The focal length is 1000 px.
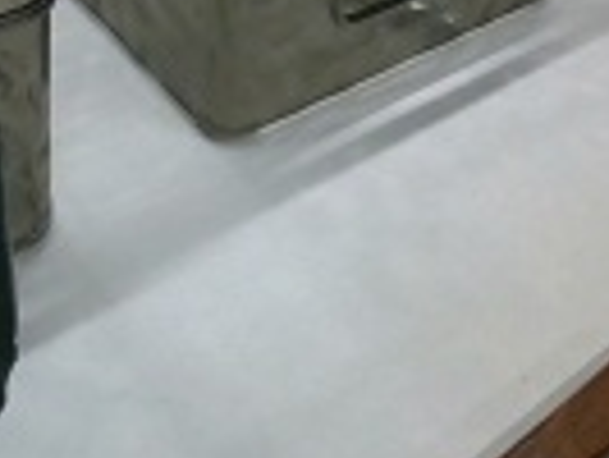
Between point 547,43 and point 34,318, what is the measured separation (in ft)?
0.638

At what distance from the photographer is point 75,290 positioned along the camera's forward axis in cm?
24.3

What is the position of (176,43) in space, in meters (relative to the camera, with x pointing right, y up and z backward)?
(-0.036, 0.052, -0.273)

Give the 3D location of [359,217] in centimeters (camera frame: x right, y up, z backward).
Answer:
(1.5, 0.4, -27.1)

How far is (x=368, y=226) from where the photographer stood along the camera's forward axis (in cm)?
26.9

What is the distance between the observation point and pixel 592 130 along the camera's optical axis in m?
0.308

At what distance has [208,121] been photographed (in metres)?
0.279

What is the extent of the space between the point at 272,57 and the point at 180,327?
0.250ft

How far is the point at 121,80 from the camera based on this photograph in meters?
0.292

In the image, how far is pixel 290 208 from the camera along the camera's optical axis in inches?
10.64

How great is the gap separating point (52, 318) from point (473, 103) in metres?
0.146

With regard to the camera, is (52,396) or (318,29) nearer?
(52,396)

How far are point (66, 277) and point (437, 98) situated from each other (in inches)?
5.04

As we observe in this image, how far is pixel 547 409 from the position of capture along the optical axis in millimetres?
241

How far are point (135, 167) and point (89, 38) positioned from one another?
0.055 metres

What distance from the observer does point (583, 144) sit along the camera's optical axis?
0.995ft

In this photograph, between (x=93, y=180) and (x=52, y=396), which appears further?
(x=93, y=180)

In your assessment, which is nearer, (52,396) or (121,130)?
(52,396)

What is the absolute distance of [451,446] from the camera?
0.759ft

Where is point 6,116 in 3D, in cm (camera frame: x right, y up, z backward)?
(-6.3, 2.4, -20.9)

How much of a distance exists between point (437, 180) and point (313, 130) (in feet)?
0.127
